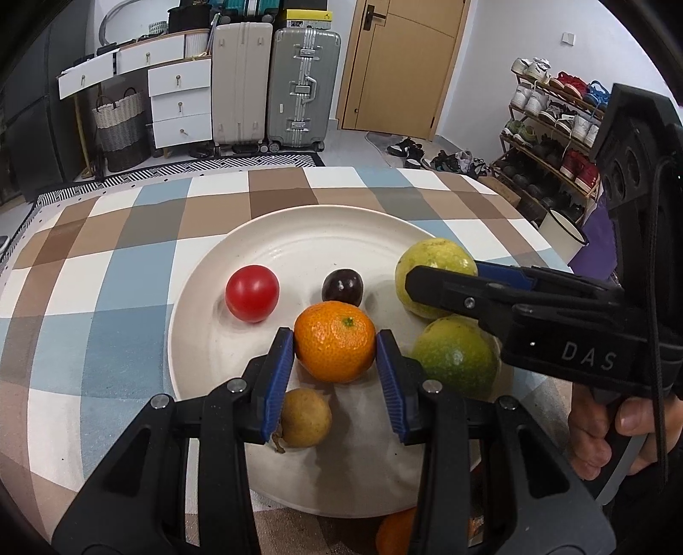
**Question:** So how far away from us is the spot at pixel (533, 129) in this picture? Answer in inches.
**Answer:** Somewhere near 42.7 in.

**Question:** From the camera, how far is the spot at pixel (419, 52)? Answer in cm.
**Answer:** 154.7 cm, roughly.

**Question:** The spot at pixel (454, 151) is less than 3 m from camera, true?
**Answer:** Yes.

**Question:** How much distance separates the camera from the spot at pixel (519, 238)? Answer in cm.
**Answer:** About 28.1 cm.

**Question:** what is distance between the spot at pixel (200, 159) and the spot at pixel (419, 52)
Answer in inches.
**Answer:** About 74.8 in apart.

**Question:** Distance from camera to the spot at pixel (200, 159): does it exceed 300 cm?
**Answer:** No.

